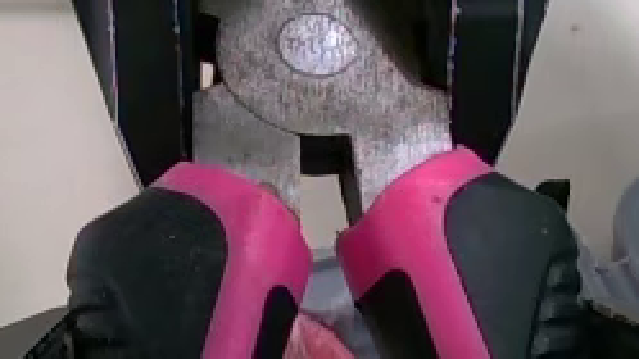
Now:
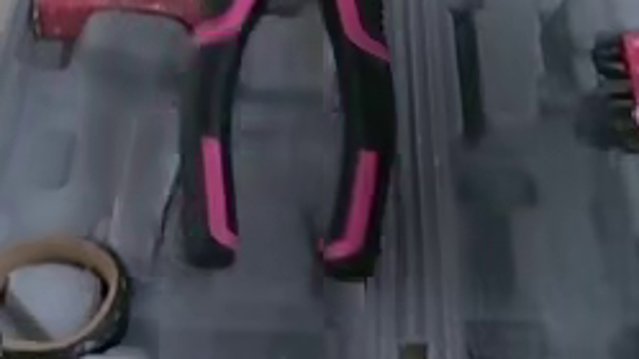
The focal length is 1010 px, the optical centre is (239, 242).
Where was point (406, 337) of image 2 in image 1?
out of view
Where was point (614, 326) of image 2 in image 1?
out of view
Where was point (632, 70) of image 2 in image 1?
out of view
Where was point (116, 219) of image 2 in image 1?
out of view
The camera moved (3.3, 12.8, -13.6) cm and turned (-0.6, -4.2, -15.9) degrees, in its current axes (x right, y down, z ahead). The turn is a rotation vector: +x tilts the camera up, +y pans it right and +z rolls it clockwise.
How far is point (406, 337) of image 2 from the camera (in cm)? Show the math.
In image 1: out of view, so can't triangulate
Depth by eye ≈ 24.1 cm
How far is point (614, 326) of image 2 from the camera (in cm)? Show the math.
In image 1: out of view, so can't triangulate
Depth by eye ≈ 24.8 cm
